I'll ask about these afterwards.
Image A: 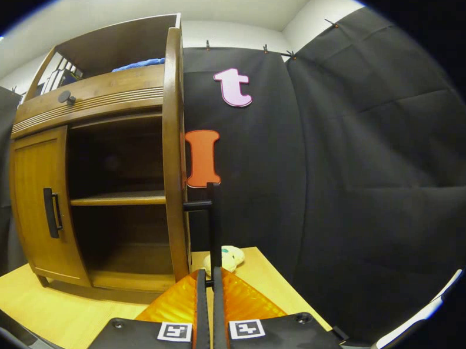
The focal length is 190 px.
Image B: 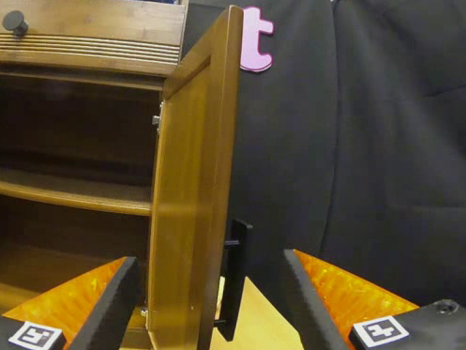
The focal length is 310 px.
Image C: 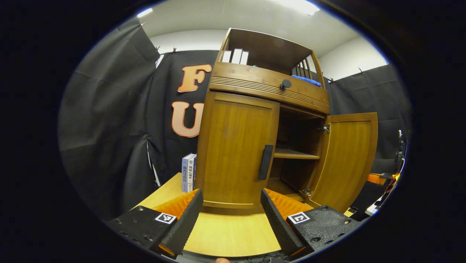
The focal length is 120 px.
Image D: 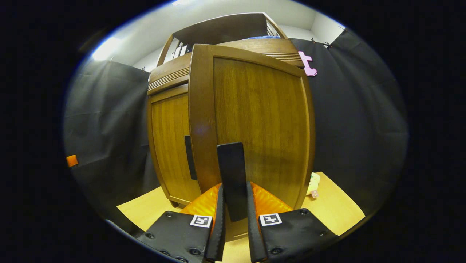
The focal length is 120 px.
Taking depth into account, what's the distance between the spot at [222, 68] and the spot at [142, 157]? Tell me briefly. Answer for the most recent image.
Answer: My estimate is 1281 mm.
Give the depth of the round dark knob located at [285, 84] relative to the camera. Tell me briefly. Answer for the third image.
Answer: Close to 394 mm.
